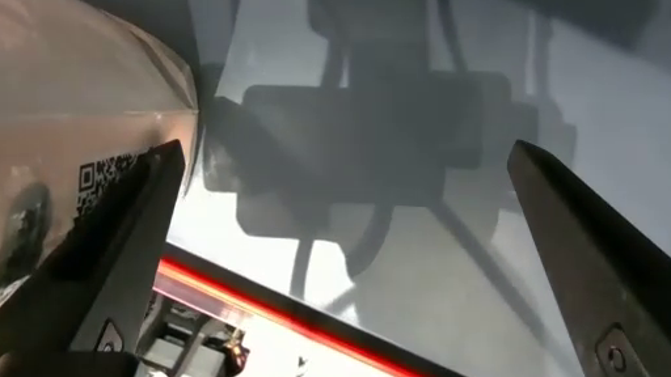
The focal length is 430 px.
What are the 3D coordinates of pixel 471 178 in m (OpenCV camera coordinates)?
(0.049, -0.004, 0.160)

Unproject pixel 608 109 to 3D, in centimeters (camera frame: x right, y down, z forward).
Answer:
(9.5, -2.8, 15.3)

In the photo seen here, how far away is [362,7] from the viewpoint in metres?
0.145

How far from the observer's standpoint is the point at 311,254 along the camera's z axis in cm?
16.8

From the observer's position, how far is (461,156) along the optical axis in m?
0.158

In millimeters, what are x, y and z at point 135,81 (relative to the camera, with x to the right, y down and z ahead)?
(-58, -31, 120)

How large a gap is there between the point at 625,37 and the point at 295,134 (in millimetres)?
117

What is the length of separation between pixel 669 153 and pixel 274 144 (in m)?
0.140

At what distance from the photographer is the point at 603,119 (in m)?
0.154

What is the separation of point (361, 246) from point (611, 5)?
119mm

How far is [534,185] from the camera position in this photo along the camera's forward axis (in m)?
0.117

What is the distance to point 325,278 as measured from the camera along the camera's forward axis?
0.560ft

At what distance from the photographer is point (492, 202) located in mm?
162

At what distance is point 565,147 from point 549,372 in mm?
91

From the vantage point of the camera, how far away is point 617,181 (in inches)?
6.26

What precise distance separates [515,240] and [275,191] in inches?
3.62

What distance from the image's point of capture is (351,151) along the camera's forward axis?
0.158 metres

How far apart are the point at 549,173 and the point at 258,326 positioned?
0.126 metres
